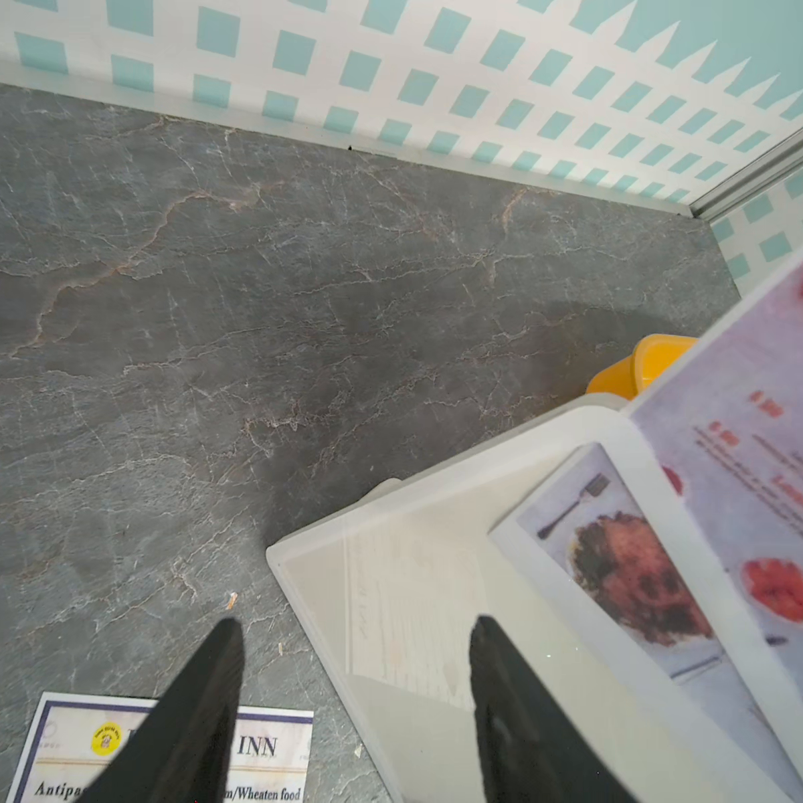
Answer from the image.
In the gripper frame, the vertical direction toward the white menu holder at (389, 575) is down.
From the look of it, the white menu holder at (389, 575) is 20 cm from the camera.
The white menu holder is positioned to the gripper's right.
